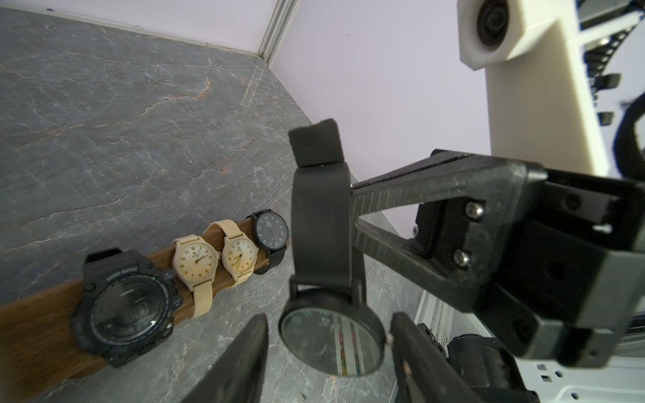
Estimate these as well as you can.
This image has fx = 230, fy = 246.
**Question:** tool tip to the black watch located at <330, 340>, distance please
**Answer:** 1.5 cm

